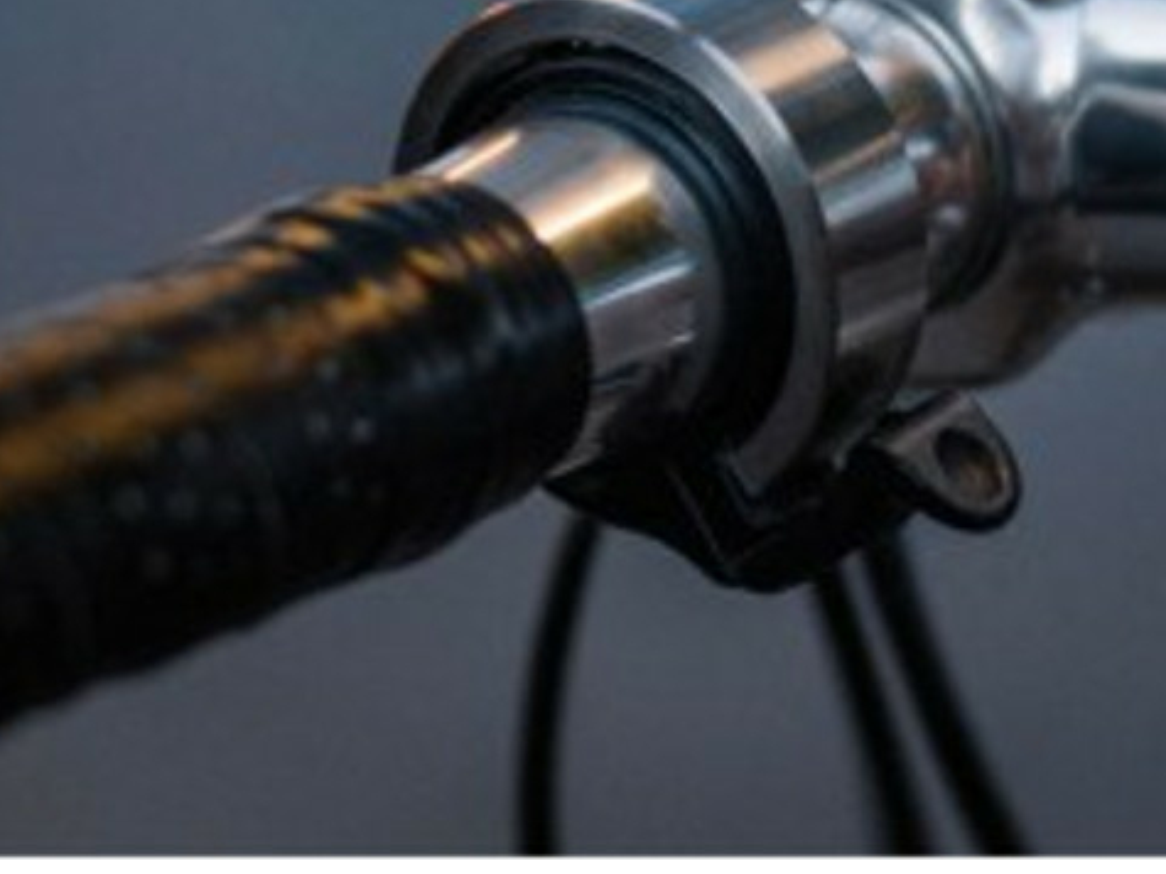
Report the point-to-point distance between the black cable at (551, 686) and the surface at (474, 308).

13.8 centimeters

Looking at this photo, what's the depth of the black cable at (551, 686)?

57.0 centimeters

Please tell me the depth of the surface at (1061, 575) as seen from the camera.

85.0 centimeters

Does the gap between the lens and the surface at (474, 308) exceed 25 centimeters? True or false?

true

